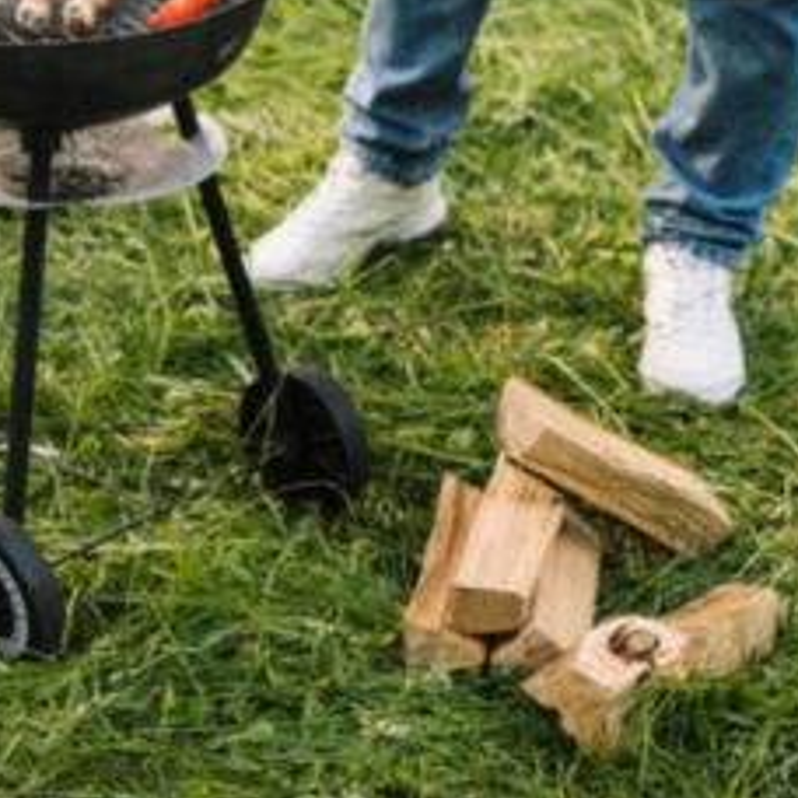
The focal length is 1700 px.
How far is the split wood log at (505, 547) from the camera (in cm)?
237.7
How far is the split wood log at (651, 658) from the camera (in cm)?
224.4
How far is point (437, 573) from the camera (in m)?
2.344
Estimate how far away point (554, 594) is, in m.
2.405
